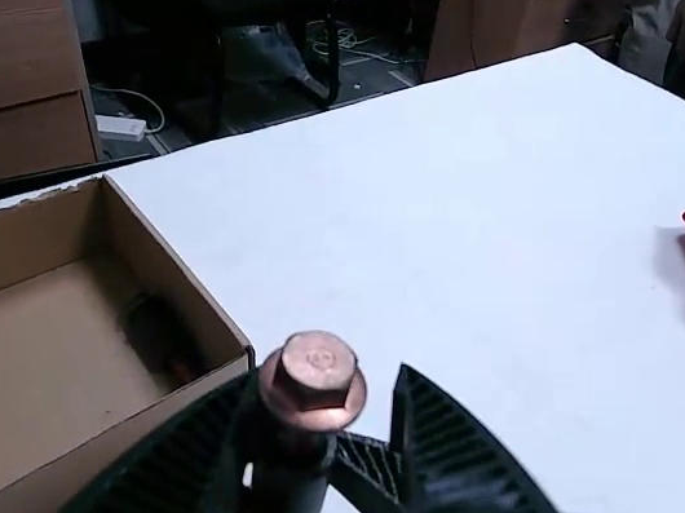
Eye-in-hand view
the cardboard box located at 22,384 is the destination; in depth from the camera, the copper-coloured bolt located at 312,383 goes farther
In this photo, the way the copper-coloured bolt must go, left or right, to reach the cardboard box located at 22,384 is left.
